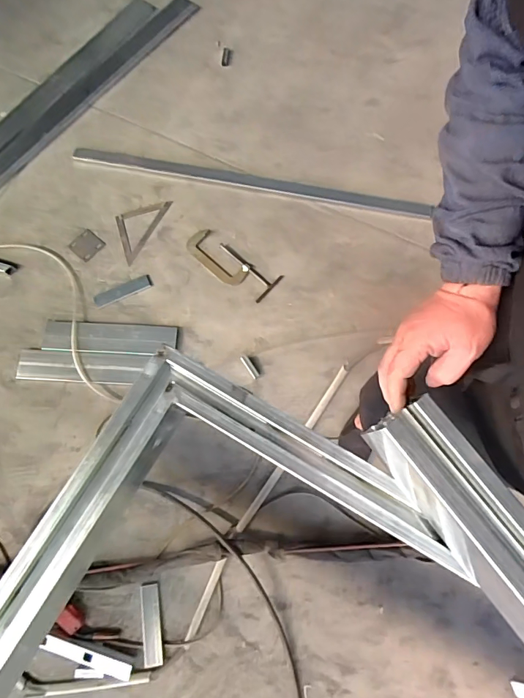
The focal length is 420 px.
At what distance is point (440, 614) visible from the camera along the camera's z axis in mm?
1158

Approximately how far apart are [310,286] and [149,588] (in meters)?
1.04

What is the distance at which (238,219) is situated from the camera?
4.926ft

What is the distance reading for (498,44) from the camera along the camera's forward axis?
1.073 ft

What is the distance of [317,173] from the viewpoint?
60.75 inches

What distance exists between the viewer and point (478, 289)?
1.365 feet

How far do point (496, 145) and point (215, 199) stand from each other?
1.26m

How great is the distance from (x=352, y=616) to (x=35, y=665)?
858 mm

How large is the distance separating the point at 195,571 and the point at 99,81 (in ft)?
6.48

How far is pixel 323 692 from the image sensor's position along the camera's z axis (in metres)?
1.11

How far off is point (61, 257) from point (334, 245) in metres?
0.97

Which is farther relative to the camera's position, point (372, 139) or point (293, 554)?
point (372, 139)

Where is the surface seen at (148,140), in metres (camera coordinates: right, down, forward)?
(-0.442, -0.817, 1.627)

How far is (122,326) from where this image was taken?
1386mm

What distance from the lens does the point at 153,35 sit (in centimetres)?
184.8

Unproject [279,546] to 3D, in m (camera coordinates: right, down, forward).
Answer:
(0.051, 0.561, 1.184)

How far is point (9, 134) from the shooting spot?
5.723 feet

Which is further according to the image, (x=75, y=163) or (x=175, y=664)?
(x=75, y=163)

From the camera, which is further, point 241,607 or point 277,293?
point 277,293

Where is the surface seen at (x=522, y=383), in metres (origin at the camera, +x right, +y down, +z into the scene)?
(0.226, 0.030, 0.361)

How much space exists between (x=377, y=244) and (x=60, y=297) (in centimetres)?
112.3

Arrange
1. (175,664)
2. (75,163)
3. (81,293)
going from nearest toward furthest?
(175,664), (81,293), (75,163)

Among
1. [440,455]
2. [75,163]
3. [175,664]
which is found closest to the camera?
[440,455]
